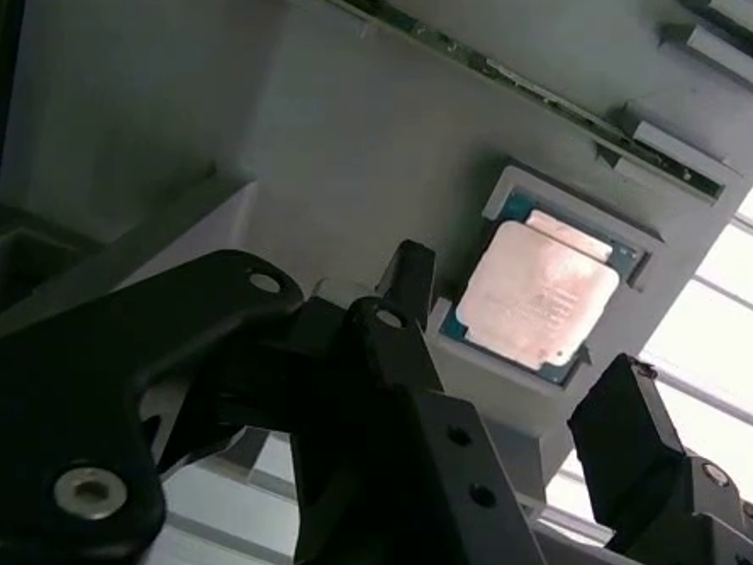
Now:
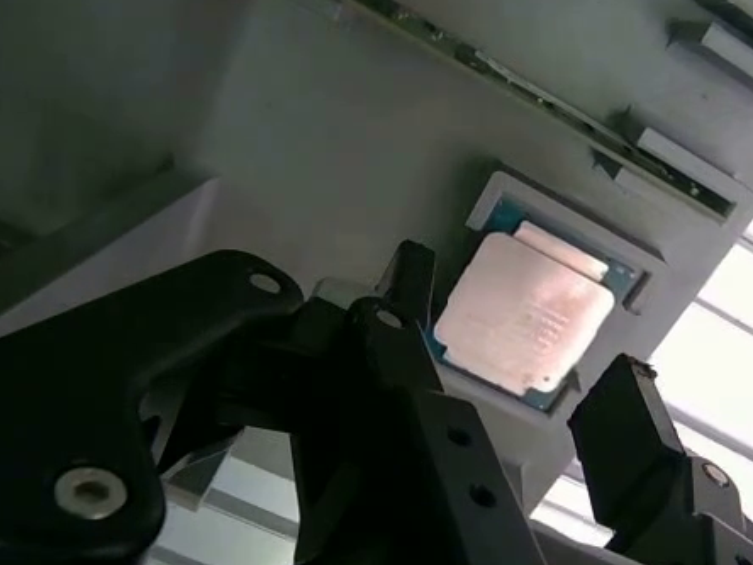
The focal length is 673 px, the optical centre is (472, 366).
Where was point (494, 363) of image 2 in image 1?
[511, 341]
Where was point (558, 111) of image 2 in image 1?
[562, 109]
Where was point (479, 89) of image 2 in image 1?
[489, 92]
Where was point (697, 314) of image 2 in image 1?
[696, 290]
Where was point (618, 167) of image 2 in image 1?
[617, 157]
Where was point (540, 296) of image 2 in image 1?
[551, 277]
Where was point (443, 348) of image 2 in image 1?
[464, 329]
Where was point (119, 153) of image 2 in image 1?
[168, 163]
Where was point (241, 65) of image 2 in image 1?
[276, 79]
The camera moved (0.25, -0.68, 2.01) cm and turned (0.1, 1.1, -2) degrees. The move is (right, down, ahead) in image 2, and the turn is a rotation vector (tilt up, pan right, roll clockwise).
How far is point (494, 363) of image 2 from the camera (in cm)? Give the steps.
Same point in image 1: (511, 341)
Lens distortion: small
Without the rotation = (511, 341) rotated by (-0.1, -1.1, 2) degrees = (499, 343)
Shift in y = 343 - 363 = -20 px
Pixels from centre = 343 - 366 = -23 px
Depth = (focal length * move down - pixels from centre * move ahead) / shift = (673 * (-0.68) - (-23) * 2.01) / (-20) = (-457.64 - (-46.23)) / (-20) = -411.41 / (-20) = 20.6 cm
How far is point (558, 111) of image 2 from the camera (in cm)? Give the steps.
Same point in image 1: (562, 109)
Lens distortion: small
Without the rotation = (562, 109) rotated by (-0.1, -1.1, 2) degrees = (558, 114)
Shift in y = 114 - 111 = 3 px, too small to triangulate
Depth by eye ~ 17.8 cm
